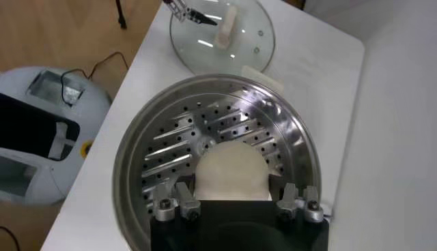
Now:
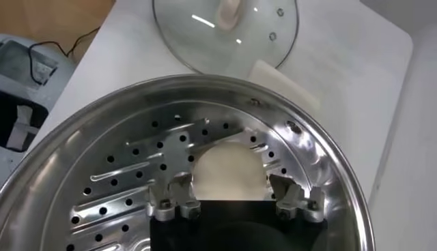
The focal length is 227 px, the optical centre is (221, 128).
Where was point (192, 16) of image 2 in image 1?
[198, 40]
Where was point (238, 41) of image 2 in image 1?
[232, 56]
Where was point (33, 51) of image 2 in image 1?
[65, 78]
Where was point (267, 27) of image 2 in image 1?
[252, 44]
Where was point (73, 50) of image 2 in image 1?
[92, 75]
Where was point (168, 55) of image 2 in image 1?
[184, 69]
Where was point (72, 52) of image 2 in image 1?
[91, 76]
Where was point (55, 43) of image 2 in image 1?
[80, 70]
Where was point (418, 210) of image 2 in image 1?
[372, 164]
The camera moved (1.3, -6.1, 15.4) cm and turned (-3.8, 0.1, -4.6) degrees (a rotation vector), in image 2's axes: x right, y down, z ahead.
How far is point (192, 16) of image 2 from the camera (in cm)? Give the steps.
Same point in image 1: (198, 40)
Lens distortion: small
With the camera's turn undone = (198, 40) rotated by (3.8, -0.1, 4.6) degrees = (205, 21)
Shift in x = 205 - 192 = 13 px
Pixels from centre = 205 - 221 = -16 px
Depth = (focal length · move right - pixels from centre · move ahead) / shift = (227 · 1.3 - (-16) · 15.4) / 13 = (295.1 - (-246.4)) / 13 = 541.5 / 13 = 41.7 cm
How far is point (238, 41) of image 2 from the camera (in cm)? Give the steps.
Same point in image 1: (232, 56)
Lens distortion: small
With the camera's turn undone = (232, 56) rotated by (3.8, -0.1, 4.6) degrees = (238, 40)
Shift in y = 40 - 41 = -1 px, too small to triangulate
Depth ≈ 42.6 cm
